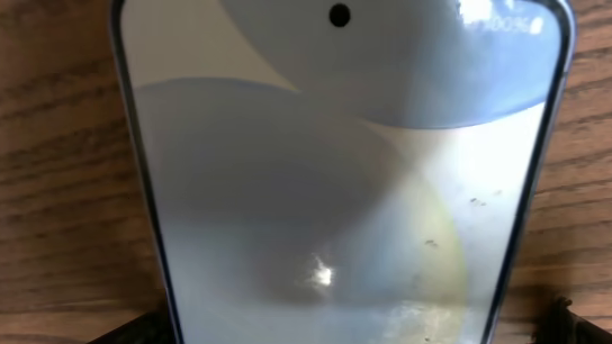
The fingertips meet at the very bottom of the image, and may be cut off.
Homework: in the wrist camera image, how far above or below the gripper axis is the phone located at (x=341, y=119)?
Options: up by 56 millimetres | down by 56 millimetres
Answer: up by 56 millimetres
